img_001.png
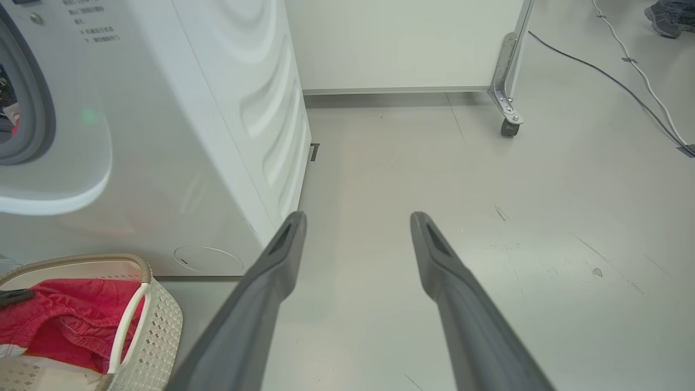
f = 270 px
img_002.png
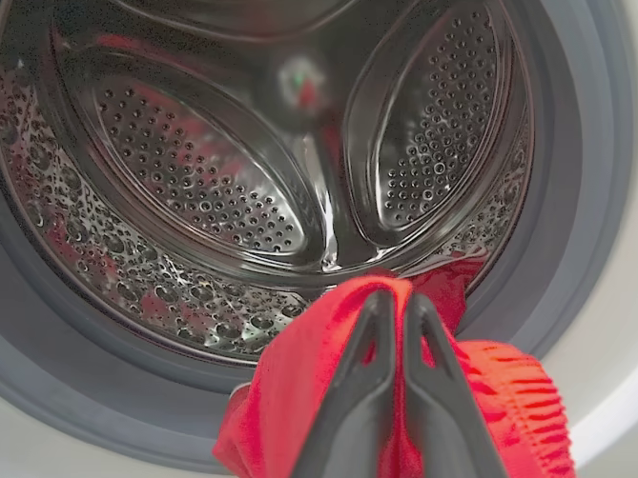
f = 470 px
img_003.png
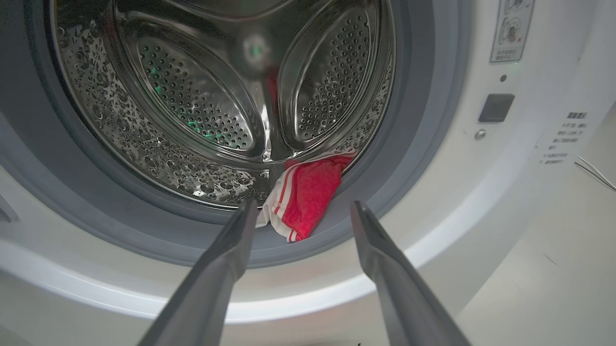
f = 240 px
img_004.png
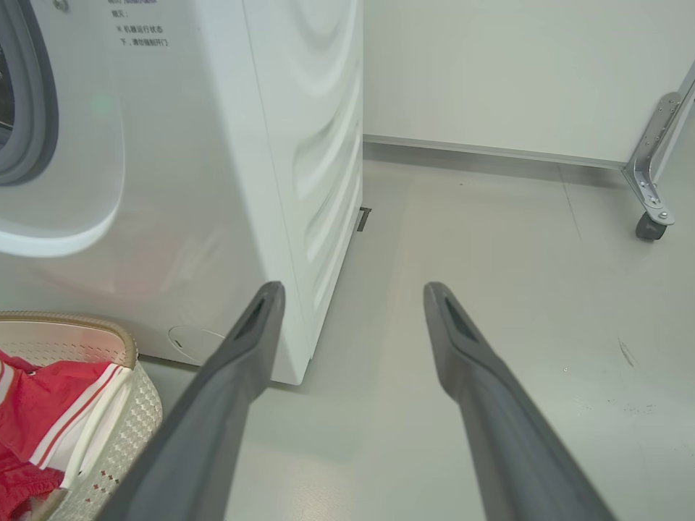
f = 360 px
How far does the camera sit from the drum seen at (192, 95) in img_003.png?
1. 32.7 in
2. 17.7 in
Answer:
2.
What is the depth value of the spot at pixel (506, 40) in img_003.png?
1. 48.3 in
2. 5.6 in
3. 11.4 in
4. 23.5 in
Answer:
2.
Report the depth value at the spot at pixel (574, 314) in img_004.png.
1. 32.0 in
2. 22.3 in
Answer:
2.
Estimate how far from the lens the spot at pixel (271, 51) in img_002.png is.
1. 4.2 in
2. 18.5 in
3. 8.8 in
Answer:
2.
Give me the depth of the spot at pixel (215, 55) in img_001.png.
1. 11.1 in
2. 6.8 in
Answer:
1.
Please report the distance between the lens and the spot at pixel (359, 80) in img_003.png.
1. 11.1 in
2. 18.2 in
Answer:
2.
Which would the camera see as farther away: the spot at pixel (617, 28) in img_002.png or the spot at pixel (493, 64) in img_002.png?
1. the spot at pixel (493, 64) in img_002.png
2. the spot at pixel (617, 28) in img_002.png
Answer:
1.
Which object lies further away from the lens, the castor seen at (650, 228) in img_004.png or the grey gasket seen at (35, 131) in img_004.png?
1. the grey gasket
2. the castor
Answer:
2.
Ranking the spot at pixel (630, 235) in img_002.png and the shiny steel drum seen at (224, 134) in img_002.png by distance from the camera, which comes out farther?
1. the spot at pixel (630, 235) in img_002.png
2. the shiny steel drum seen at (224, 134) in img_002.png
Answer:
2.
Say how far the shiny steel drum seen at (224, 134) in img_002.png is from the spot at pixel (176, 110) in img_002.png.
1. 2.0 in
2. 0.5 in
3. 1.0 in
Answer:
1.
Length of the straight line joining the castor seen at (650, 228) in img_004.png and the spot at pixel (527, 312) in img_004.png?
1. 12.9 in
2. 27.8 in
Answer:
1.
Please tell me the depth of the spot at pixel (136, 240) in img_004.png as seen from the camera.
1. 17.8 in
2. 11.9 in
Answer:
2.
